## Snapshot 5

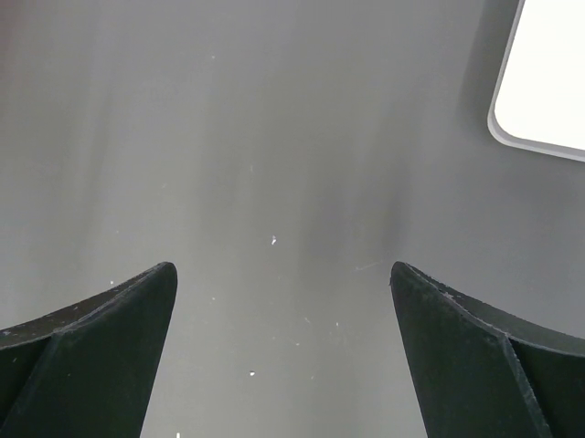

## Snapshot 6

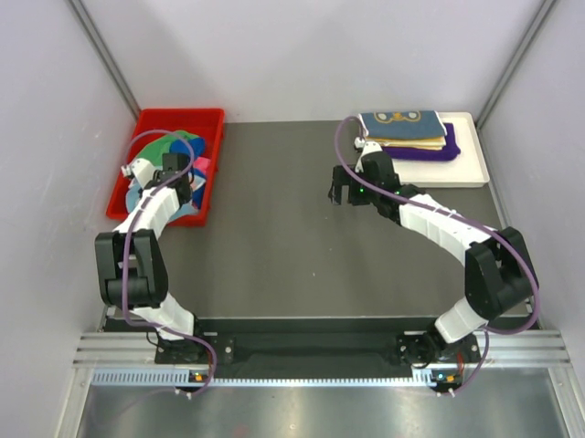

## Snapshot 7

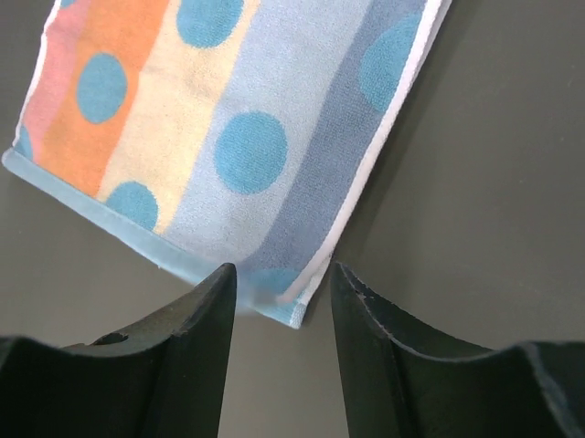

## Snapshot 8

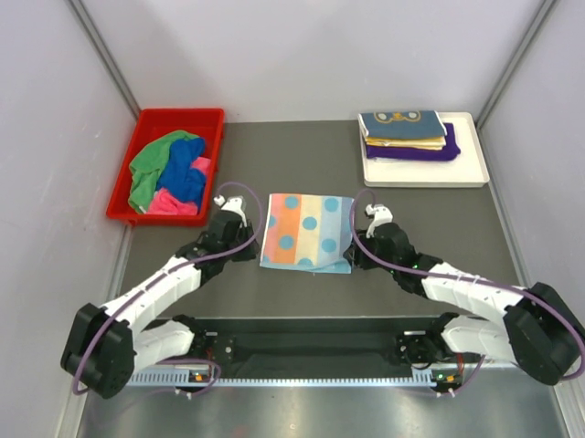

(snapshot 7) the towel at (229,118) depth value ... 8.2 in.
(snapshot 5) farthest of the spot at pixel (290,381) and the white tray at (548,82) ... The spot at pixel (290,381).
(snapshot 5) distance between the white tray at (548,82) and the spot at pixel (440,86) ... 2.5 in.
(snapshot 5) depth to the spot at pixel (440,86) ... 9.6 in.
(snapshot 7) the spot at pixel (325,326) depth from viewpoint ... 7.6 in.
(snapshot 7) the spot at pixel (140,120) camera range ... 9.0 in.
